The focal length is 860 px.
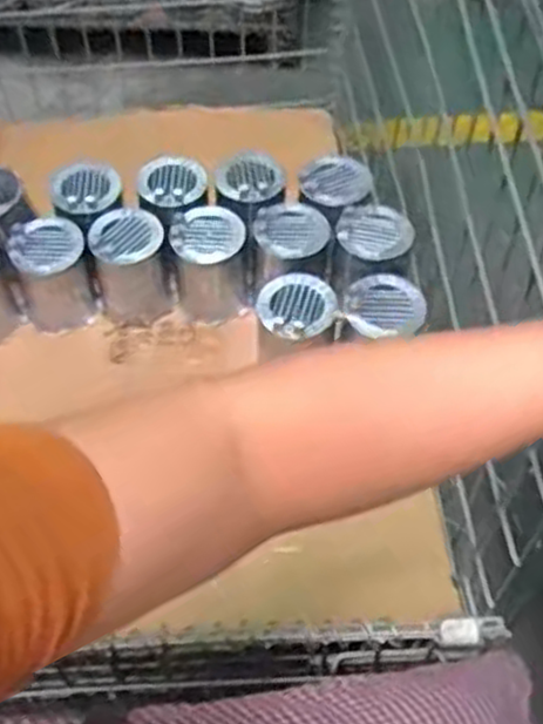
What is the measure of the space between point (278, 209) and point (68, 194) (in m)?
0.256

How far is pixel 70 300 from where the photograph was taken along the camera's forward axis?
41.67 inches

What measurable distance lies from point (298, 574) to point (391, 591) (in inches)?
4.79

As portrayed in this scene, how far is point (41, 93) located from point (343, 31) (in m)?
0.644

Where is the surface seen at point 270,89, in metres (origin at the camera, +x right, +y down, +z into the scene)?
(-0.006, -0.552, 1.802)

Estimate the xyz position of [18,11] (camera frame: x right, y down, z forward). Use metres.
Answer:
(-0.503, -0.689, 1.718)

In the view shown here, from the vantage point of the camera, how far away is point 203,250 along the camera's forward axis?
100.8cm

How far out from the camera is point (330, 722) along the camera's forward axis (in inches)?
22.72

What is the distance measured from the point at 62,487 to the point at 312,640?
1.826 feet

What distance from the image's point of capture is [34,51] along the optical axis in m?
1.809

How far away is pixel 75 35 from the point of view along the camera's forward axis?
181.6cm

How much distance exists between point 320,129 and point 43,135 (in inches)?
18.43

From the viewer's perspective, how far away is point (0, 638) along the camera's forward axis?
0.812ft

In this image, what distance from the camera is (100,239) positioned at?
3.284 ft

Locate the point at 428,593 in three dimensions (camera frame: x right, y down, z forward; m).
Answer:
(0.178, 0.264, 0.981)

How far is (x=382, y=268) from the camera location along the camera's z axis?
100.1 cm

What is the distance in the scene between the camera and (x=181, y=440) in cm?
34.0
